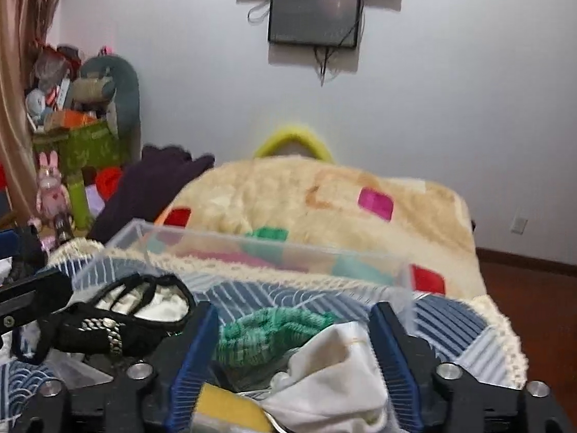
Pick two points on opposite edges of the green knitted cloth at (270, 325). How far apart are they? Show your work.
Real size ≈ 3.4 cm
Endpoints: (263, 308), (283, 353)
Size in the image = √((283 - 263)² + (353 - 308)²) = 49 px
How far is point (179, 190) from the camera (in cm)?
76.3
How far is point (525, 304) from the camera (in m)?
1.278
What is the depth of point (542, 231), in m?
1.409
